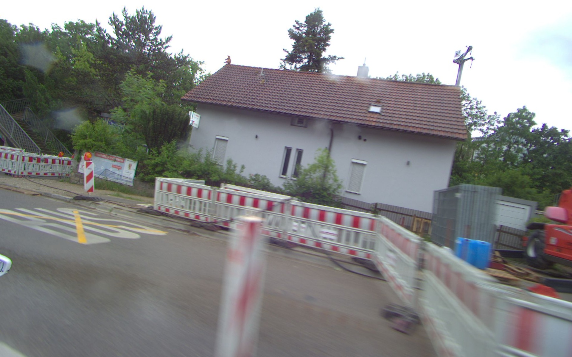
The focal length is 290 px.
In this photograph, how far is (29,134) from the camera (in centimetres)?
2024

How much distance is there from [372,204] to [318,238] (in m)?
5.41

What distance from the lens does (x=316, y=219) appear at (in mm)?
6875

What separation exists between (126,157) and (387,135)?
12.4m

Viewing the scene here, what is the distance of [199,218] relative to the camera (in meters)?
8.14

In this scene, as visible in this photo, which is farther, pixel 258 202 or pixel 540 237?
pixel 540 237

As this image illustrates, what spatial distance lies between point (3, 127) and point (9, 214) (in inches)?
666

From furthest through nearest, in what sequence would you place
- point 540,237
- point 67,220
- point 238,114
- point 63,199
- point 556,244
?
point 238,114, point 63,199, point 540,237, point 556,244, point 67,220

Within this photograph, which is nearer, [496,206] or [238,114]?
[496,206]

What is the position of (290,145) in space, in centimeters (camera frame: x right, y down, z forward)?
(16, -197, 1465)

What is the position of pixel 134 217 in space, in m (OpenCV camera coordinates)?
(-4.53, 0.87, 8.72)

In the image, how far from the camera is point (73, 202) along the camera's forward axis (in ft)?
32.0

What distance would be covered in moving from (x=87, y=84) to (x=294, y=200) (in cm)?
2107

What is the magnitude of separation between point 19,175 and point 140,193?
5913 millimetres

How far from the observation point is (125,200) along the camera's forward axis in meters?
10.9

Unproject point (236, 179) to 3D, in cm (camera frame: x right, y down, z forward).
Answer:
(-231, -30, 1333)

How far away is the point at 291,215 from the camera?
7131 millimetres

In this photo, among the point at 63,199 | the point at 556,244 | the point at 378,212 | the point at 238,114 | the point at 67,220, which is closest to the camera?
the point at 67,220

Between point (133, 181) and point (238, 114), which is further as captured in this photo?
point (238, 114)

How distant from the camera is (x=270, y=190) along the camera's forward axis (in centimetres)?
1304

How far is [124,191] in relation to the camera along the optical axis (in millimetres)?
13782

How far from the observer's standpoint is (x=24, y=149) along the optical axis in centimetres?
1835

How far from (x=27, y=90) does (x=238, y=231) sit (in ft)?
73.7
